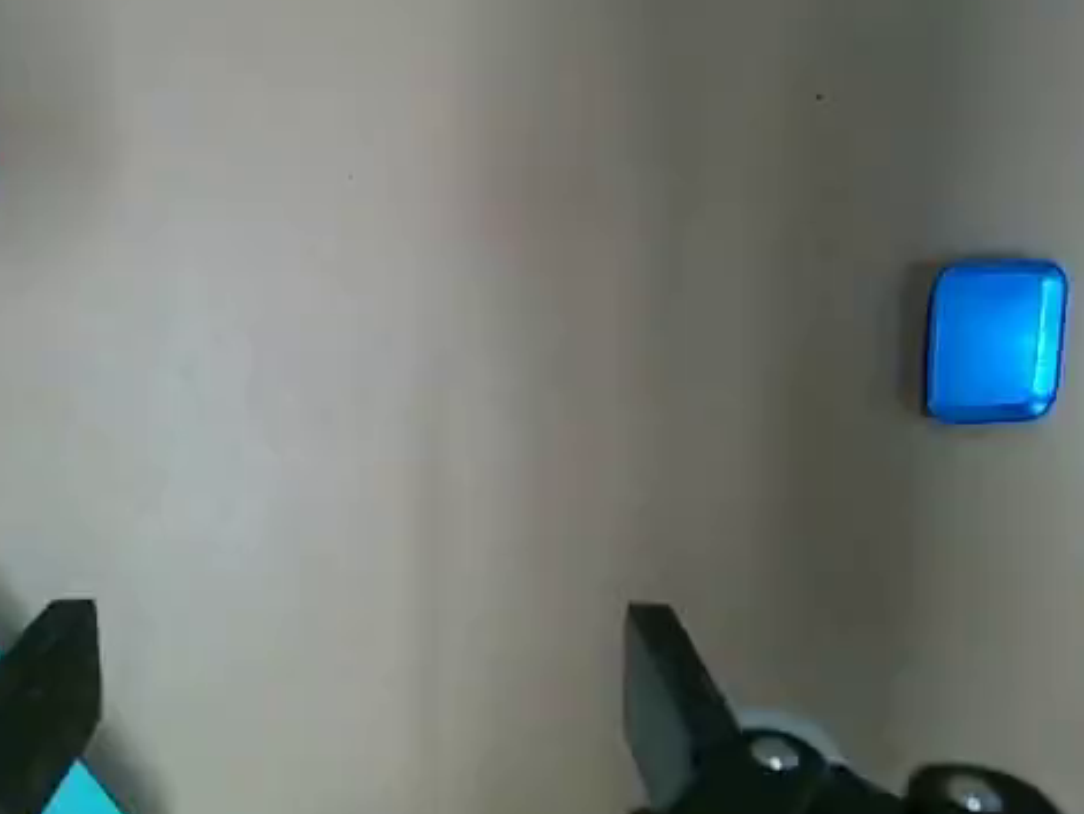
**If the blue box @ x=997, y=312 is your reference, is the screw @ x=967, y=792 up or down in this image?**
down

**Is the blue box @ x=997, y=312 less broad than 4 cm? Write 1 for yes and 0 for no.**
0

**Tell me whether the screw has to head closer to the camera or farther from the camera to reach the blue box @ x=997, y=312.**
farther

